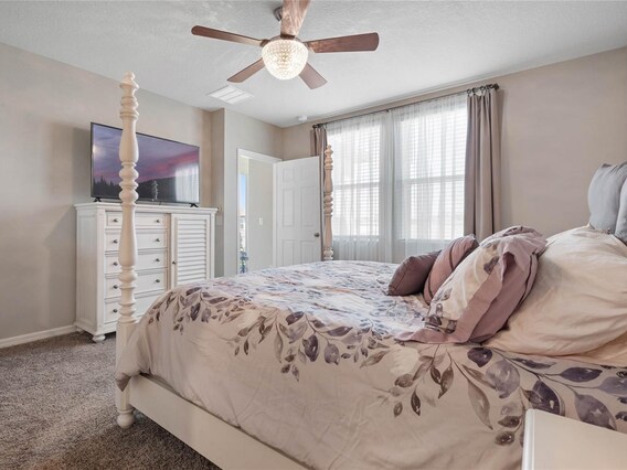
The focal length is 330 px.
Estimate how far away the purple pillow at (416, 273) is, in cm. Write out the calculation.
Opposite edges: (387, 294), (440, 251)
Real size ≈ 32.4 cm
Size in pixels = √((440 − 387)² + (294 − 251)²) = 68 px
Depth = focal length × real size ÷ size in pixels = 330 × 32.4 ÷ 68 = 157.2 cm
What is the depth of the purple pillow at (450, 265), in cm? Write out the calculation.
Opposite edges: (471, 235), (422, 295)
Real size ≈ 34.0 cm
Size in pixels = √((471 − 422)² + (295 − 235)²) = 77 px
Depth = focal length × real size ÷ size in pixels = 330 × 34.0 ÷ 77 = 145.7 cm
